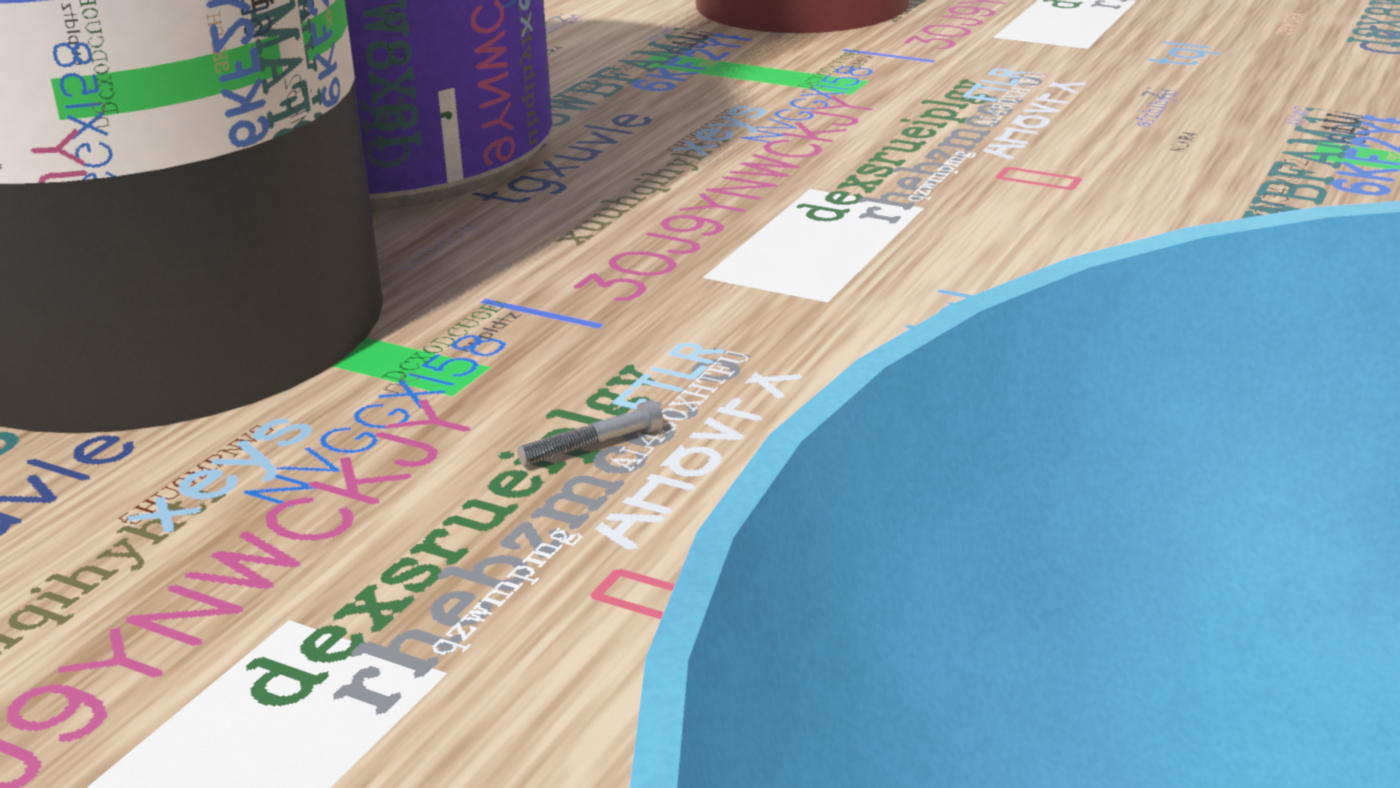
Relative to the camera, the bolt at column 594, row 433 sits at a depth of 237 mm.
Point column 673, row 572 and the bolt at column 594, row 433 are 33 mm apart.
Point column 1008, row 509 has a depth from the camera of 161 mm.
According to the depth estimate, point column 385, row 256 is 301 mm from the camera.
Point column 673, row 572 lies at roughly 211 mm from the camera.
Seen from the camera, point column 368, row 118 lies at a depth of 308 mm.
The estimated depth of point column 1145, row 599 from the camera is 167 mm.
